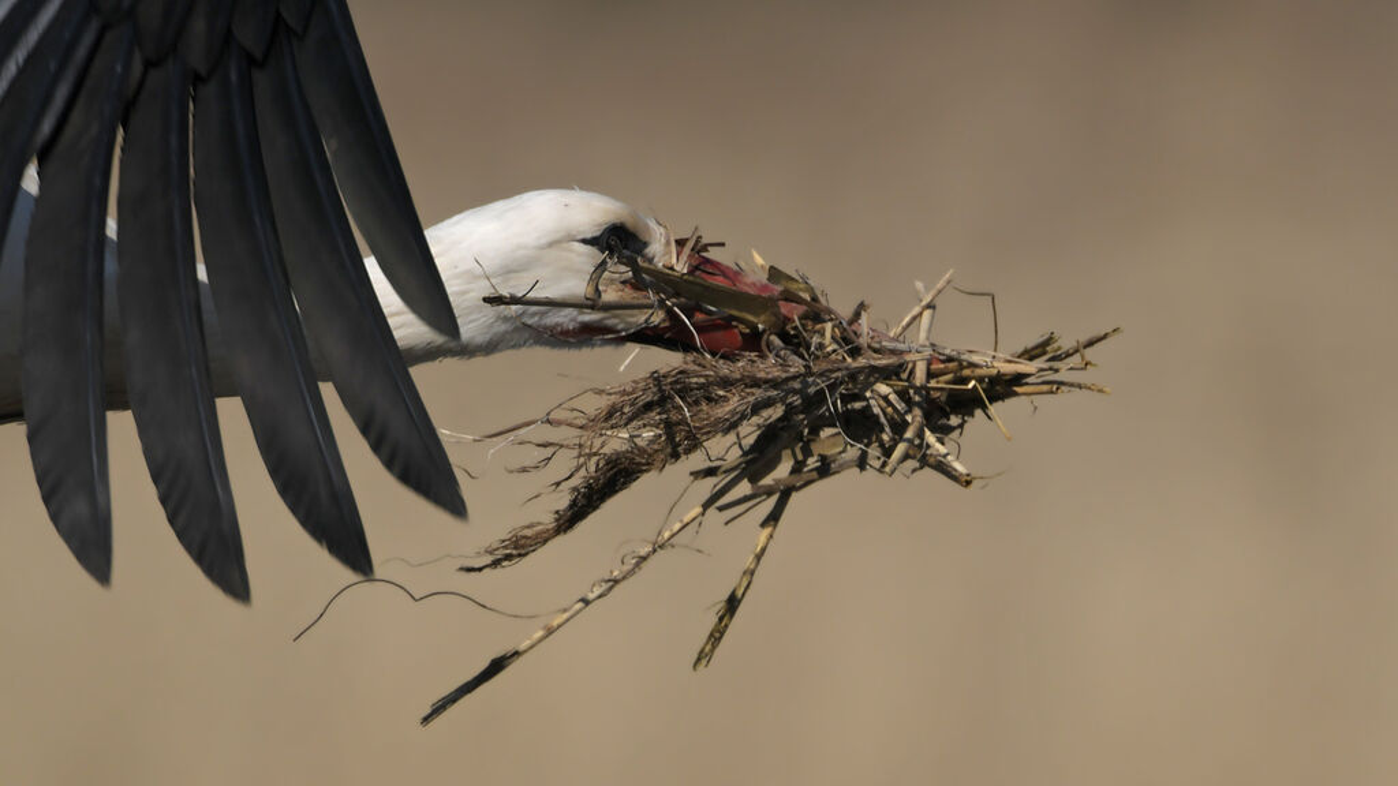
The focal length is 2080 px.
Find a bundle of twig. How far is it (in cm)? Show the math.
Position in the image: (769, 422)
Endpoints: (473, 566), (1116, 332)
Size in the image = √((1116 − 473)² + (566 − 332)²) = 684 px
Physical size ≈ 29.0 cm
Distance from the camera = focal length × physical size ÷ size in the image = 2080 × 29.0 ÷ 684 = 88.2 cm
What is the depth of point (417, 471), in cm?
70.7
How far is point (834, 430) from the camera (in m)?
0.90
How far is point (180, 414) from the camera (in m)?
0.72
